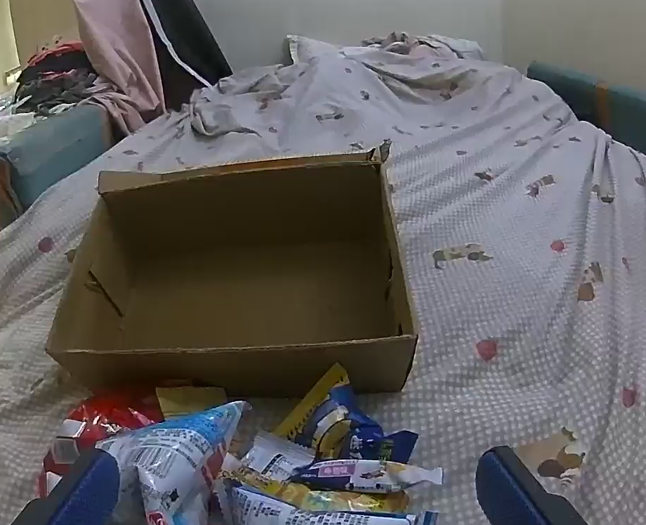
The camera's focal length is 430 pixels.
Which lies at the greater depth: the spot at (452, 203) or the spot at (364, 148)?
The spot at (364, 148).

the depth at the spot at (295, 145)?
98.4 cm.

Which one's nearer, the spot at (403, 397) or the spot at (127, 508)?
The spot at (127, 508).

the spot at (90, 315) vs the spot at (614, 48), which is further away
The spot at (614, 48).

